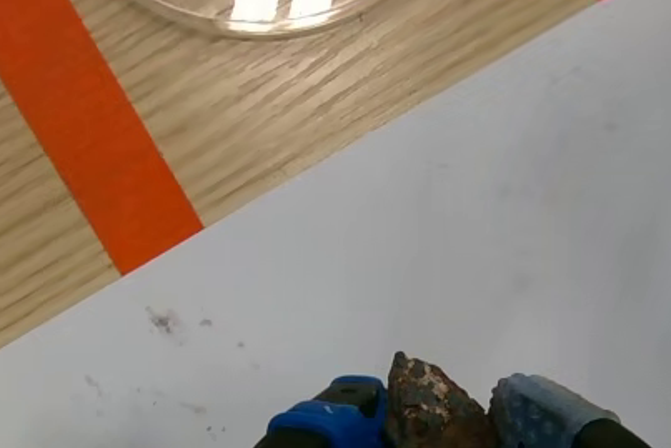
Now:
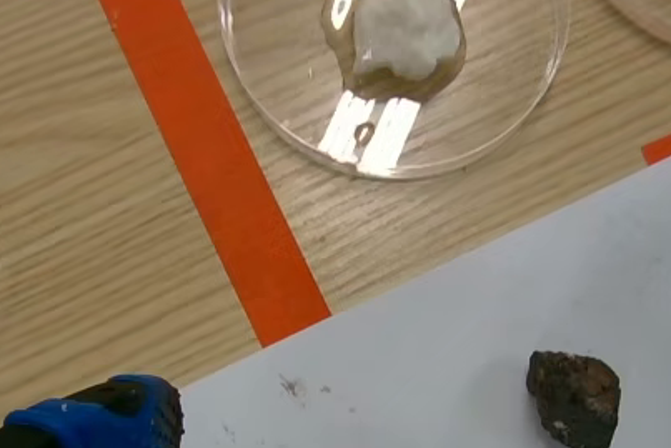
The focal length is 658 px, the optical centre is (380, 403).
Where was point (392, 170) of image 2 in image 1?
[266, 24]
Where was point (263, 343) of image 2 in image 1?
[122, 270]
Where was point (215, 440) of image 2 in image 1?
[78, 394]
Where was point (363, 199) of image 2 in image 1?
[231, 67]
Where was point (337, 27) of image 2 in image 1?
out of view
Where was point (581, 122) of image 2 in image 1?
out of view
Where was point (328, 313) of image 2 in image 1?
[199, 226]
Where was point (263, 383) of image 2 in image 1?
[128, 321]
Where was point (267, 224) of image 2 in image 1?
[106, 109]
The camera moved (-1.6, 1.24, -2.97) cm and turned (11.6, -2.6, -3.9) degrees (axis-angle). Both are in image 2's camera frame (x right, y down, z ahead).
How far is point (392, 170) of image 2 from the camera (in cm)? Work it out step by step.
Same point in image 1: (266, 24)
Lens distortion: small
Without the rotation = (266, 24) rotated by (-11.6, 2.6, 3.9) degrees = (324, 181)
Shift in x = 324 − 392 = -68 px
Pixels from centre = 324 − 380 = -56 px
Depth = (focal length × move right − pixels from centre × move ahead) / shift = (658 × (-1.6) − (-56) × (-2.97)) / (-68) = (-1052.8 − 166.32) / (-68) = -1219.12 / (-68) = 17.9 cm
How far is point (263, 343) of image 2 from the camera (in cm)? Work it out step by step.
Same point in image 1: (122, 270)
Lens distortion: small
Without the rotation = (122, 270) rotated by (-11.6, 2.6, 3.9) degrees = (166, 390)
Shift in x = 166 − 263 = -97 px
Pixels from centre = 166 − 380 = -214 px
Depth = (focal length × move right − pixels from centre × move ahead) / shift = (658 × (-1.6) − (-214) × (-2.97)) / (-97) = (-1052.8 − 635.58) / (-97) = -1688.38 / (-97) = 17.4 cm
